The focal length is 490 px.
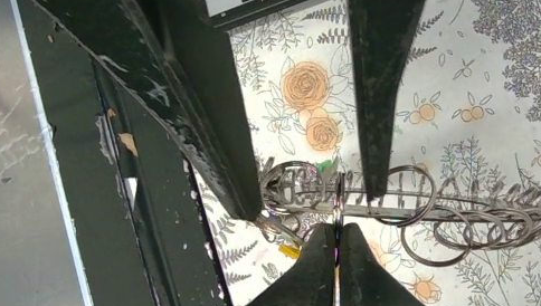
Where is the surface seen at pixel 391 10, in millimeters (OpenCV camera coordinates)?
(24, -28, 92)

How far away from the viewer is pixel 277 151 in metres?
0.394

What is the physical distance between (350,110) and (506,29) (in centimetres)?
13.1

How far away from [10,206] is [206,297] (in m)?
0.211

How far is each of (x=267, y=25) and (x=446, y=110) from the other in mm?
162

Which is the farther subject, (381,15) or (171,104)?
(171,104)

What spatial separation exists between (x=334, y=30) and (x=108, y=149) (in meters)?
0.220

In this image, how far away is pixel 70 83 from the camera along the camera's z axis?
0.466 meters

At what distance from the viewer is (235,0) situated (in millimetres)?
396

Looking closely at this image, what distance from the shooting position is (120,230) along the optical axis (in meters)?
0.434

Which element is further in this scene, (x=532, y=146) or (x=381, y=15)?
(x=532, y=146)

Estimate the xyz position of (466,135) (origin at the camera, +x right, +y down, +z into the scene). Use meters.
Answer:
(0.145, -0.013, 0.342)

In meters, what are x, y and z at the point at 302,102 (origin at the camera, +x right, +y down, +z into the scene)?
(0.027, -0.041, 0.390)

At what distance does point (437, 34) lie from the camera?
35.6 centimetres

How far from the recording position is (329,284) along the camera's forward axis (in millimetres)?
94

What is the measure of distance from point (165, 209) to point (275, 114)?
124 mm

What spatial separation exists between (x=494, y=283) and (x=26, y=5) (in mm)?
480

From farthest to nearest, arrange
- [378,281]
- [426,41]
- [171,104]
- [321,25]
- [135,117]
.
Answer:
[135,117]
[321,25]
[426,41]
[171,104]
[378,281]

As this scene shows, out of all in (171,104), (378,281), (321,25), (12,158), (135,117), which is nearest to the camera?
(378,281)

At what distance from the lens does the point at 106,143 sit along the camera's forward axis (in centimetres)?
44.6

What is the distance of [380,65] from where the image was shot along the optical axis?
4.01 inches

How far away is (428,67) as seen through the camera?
0.357 m
